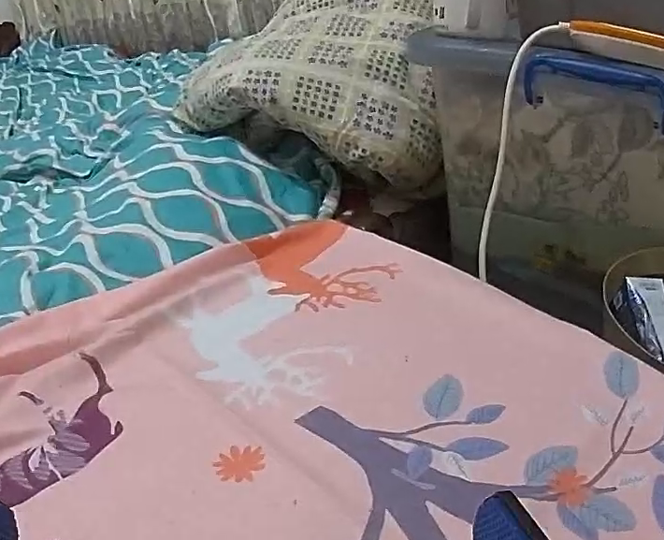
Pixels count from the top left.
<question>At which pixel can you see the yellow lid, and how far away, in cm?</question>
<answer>I can't spot any yellow lid.</answer>
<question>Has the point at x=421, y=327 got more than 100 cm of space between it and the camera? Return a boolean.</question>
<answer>False</answer>
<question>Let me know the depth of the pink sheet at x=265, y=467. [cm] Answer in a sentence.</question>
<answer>The pink sheet at x=265, y=467 appears at a camera distance of 34.0 cm.</answer>
